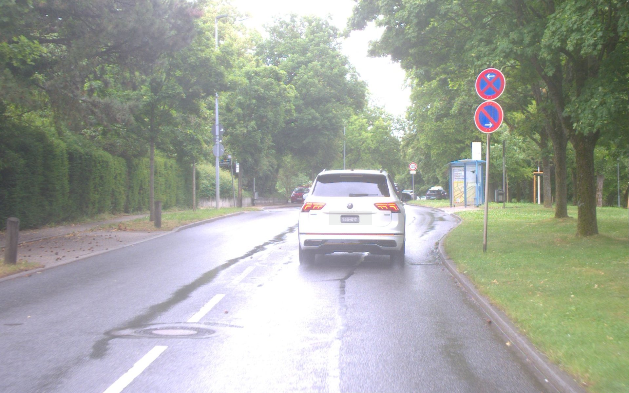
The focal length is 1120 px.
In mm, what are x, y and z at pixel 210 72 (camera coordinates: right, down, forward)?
(-3177, -3733, 35085)

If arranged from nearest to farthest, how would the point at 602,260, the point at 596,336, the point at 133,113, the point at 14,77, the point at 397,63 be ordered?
the point at 596,336 → the point at 602,260 → the point at 14,77 → the point at 397,63 → the point at 133,113

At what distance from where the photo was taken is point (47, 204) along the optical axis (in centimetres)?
2902

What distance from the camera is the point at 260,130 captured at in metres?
56.6

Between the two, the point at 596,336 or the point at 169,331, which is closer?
the point at 596,336

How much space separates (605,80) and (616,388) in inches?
579

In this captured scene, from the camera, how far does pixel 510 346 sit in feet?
33.4

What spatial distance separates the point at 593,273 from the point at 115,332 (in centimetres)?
747

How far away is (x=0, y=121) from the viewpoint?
25.8 m

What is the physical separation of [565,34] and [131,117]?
44.2 feet

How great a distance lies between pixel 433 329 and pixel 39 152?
18795mm

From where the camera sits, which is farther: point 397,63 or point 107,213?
point 107,213

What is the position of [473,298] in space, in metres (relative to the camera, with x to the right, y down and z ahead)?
(2.01, 1.32, 14.01)

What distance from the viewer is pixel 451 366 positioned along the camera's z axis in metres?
9.02

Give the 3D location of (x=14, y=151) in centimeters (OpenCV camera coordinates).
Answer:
(-698, -96, 2632)

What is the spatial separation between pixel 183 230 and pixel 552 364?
22.2m

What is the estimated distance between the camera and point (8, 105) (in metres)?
25.9

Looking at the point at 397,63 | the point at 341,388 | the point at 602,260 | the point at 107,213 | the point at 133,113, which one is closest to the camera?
the point at 341,388

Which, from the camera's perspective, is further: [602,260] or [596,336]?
[602,260]

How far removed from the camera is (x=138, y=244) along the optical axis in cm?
2418

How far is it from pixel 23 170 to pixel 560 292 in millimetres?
16173

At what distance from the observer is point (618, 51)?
23376 mm

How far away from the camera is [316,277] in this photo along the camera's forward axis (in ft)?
58.7
